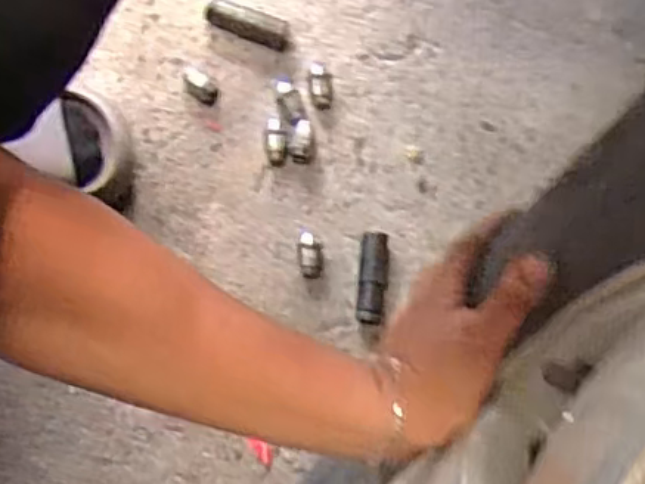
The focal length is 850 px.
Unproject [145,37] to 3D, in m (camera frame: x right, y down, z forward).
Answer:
(-0.164, -0.190, 0.786)

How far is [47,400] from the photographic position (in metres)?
0.721

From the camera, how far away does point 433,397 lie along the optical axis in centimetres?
44.5

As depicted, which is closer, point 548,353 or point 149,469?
point 548,353

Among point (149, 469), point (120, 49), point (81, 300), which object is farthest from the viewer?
point (120, 49)

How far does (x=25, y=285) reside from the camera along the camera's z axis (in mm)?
386

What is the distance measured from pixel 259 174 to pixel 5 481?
0.340 meters

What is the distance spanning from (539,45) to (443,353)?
1.436 ft

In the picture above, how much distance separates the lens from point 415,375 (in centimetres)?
45.3

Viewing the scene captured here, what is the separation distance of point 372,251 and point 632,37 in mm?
315

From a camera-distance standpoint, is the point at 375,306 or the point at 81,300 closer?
the point at 81,300

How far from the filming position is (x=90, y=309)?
1.299 ft

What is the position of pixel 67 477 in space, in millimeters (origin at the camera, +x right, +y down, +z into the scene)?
(-215, 198, 709)

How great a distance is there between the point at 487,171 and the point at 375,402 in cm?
38.2

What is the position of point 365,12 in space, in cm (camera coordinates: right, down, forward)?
(4.0, -21.3, 79.7)

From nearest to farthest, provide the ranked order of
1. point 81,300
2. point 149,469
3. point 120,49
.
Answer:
1. point 81,300
2. point 149,469
3. point 120,49

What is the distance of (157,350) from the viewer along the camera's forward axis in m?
0.409

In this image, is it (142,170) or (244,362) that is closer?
(244,362)

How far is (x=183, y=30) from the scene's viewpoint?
78.6cm

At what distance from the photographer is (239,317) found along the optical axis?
428 mm

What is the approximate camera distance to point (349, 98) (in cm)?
78.3

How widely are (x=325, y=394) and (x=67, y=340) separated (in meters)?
0.131

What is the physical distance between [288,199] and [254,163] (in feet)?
0.148
